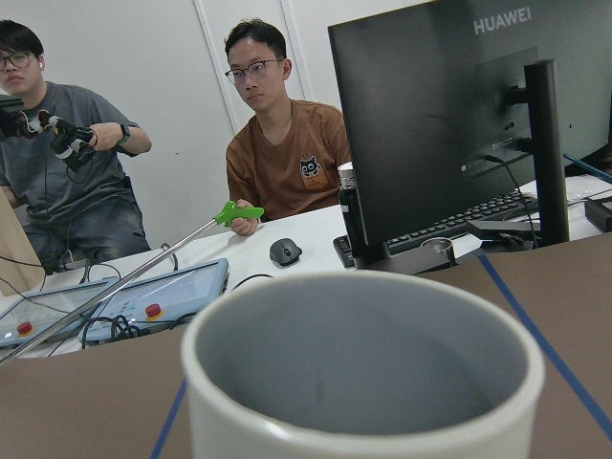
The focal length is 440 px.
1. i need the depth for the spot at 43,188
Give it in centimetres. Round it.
approximately 163 cm
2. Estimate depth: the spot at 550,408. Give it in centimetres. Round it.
approximately 37 cm
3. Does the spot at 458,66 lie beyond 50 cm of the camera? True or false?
true
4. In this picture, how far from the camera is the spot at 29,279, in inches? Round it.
approximately 53 in
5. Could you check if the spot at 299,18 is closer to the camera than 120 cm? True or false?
false
